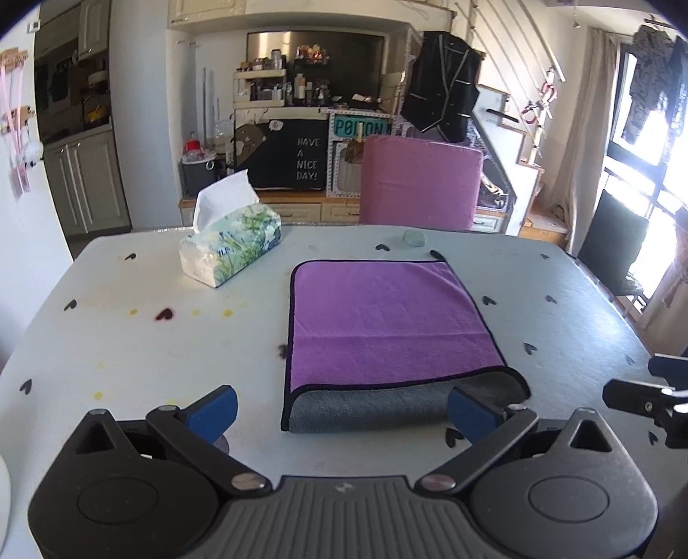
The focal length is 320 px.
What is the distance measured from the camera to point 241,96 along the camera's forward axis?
1.606 meters

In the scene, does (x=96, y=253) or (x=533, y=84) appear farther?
(x=533, y=84)

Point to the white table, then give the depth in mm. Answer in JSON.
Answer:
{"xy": [142, 344], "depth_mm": 384}

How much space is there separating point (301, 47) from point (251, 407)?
2052 millimetres

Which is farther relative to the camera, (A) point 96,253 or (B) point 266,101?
(B) point 266,101

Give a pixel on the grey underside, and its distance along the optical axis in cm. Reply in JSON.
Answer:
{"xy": [387, 404], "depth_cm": 33.7}

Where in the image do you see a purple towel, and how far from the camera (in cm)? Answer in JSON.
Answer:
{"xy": [383, 318], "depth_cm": 45.6}

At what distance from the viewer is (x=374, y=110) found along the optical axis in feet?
5.881

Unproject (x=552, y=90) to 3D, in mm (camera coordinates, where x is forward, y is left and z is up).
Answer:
(1479, -1486, 1581)

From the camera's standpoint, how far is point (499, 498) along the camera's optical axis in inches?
2.07

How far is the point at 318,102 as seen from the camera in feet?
5.564

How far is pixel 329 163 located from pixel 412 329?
1754mm

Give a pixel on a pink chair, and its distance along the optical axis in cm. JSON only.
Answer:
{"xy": [419, 185], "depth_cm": 177.0}

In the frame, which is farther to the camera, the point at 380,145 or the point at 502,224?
the point at 502,224

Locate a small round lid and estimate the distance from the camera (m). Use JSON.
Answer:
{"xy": [414, 237], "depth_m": 0.643}

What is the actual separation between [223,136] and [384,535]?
2570 millimetres

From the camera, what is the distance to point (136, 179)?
5.704 feet

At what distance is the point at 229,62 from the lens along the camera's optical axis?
5.480 feet

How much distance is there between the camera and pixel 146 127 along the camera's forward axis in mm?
1514

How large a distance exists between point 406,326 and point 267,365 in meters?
0.199

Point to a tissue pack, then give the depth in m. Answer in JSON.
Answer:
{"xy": [230, 245], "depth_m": 0.475}

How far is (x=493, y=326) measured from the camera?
1.537 ft

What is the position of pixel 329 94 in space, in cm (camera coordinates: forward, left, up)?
(176.6, 8.5, 145.1)
